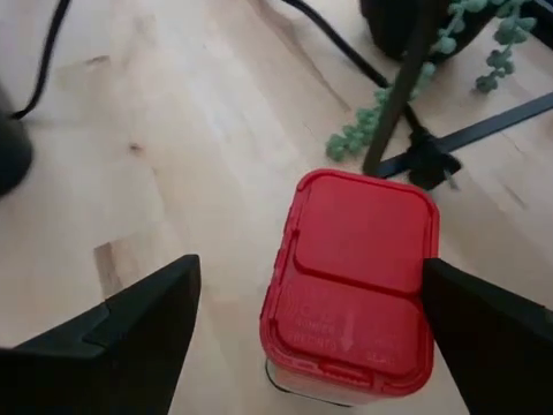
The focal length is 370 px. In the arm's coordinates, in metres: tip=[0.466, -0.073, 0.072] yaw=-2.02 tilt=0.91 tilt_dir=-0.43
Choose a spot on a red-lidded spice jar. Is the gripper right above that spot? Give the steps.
Red-lidded spice jar: at (350, 277)
Where the gripper would land: (313, 273)
Gap right in the image ≈ 0.010 m
Gap up in the image ≈ -0.004 m
Image right, in the arm's axes = (cos(yaw), sin(yaw)) = (cos(-2.02), sin(-2.02)) = (-0.434, -0.901)
Image up, in the arm's axes = (-sin(yaw), cos(yaw)) = (0.901, -0.434)
Move = gap right · image right + gap up · image up = 0.010 · (-0.434, -0.901) + (-0.004) · (0.901, -0.434) = (-0.008, -0.007) m
New position = tip + move = (0.466, -0.073) + (-0.008, -0.007) = (0.458, -0.080) m
Distance to move = √((-0.008)² + (-0.007)²) = 0.011 m
Lined up (within 0.02 m)? 0.011 < 0.02, so yes
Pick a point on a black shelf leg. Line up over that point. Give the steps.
Black shelf leg: at (402, 105)
Where the gripper would land: (313, 273)
Gap right in the image ≈ 0.047 m
Gap up in the image ≈ 0.089 m
Image right, in the arm's axes = (cos(yaw), sin(yaw)) = (cos(-2.02), sin(-2.02)) = (-0.434, -0.901)
Image up, in the arm's axes = (-sin(yaw), cos(yaw)) = (0.901, -0.434)
Move = gap right · image right + gap up · image up = 0.047 · (-0.434, -0.901) + 0.089 · (0.901, -0.434) = (0.060, -0.081) m
New position = tip + move = (0.466, -0.073) + (0.060, -0.081) = (0.526, -0.154) m
Distance to move = √(0.060² + (-0.081)²) = 0.101 m
Already lined up (within 0.02 m)? 0.101 ≥ 0.02, so no
